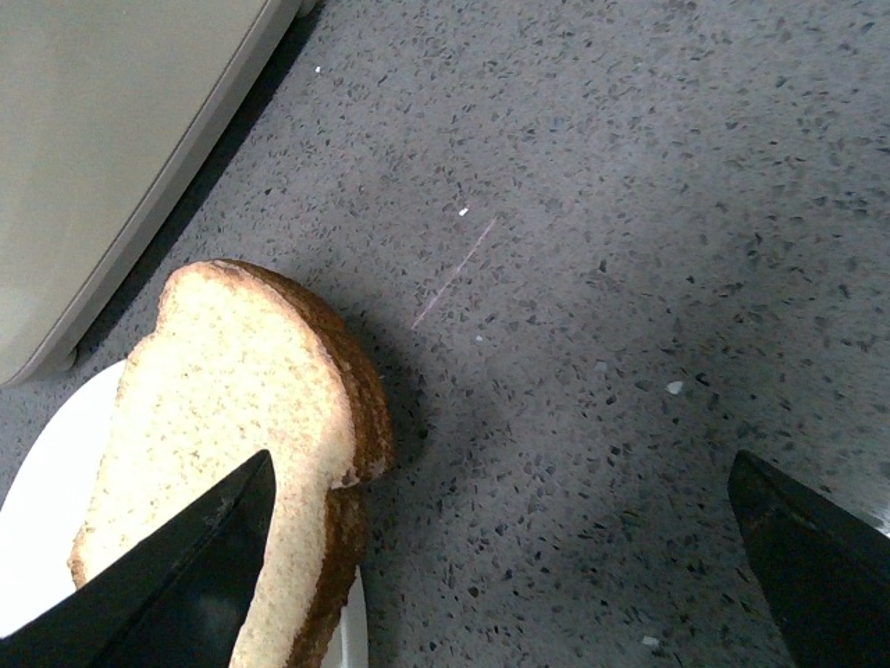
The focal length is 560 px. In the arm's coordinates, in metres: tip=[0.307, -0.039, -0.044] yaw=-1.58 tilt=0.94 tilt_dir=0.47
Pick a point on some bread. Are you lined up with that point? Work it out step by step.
Bread: at (248, 368)
Spot straight below the gripper: (569, 473)
Gap right in the image ≈ -0.071 m
Gap up in the image ≈ 0.025 m
Image right, in the arm's axes = (cos(yaw), sin(yaw)) = (cos(-1.58), sin(-1.58)) = (-0.009, -1.000)
Image up, in the arm's axes = (-sin(yaw), cos(yaw)) = (1.000, -0.009)
Move = gap right · image right + gap up · image up = -0.071 · (-0.009, -1.000) + 0.025 · (1.000, -0.009) = (0.026, 0.071) m
Target = tip + move = (0.307, -0.039) + (0.026, 0.071) = (0.333, 0.032) m
Distance to move = √(0.026² + 0.071²) = 0.076 m
Lined up (within 0.02 m)? 0.076 ≥ 0.02, so no
